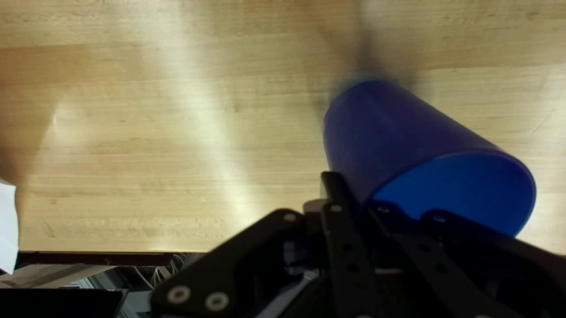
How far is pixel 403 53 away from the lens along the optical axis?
20.5 centimetres

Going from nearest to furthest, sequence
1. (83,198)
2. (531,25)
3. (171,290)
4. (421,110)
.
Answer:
(171,290) → (421,110) → (531,25) → (83,198)

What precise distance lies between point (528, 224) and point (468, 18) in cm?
20.0

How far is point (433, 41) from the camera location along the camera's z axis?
0.656 feet

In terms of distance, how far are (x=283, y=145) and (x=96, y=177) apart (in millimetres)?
168

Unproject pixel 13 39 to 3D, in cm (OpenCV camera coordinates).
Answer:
(-17.8, -7.9, 21.4)

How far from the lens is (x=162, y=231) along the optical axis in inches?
12.59

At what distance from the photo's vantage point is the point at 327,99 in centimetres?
22.6

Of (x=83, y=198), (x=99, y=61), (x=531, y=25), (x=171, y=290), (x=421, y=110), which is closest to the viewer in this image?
(x=171, y=290)

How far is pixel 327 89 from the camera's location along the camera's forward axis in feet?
0.729

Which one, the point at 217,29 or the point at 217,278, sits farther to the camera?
the point at 217,29

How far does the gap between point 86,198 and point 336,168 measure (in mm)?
245

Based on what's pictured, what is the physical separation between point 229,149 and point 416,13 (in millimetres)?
158

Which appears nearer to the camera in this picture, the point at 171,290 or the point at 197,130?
the point at 171,290

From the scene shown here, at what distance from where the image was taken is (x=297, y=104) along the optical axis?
23.0 centimetres

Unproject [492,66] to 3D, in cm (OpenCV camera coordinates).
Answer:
(13.3, -5.9, 20.7)

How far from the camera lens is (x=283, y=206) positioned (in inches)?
11.41

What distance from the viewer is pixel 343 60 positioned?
21.0cm

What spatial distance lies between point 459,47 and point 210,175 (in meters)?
0.203

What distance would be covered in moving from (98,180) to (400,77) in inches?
10.23

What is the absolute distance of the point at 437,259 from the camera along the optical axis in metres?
0.091

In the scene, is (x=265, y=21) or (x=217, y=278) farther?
(x=265, y=21)

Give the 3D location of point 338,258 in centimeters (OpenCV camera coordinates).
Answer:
(1.5, 2.8, 9.1)
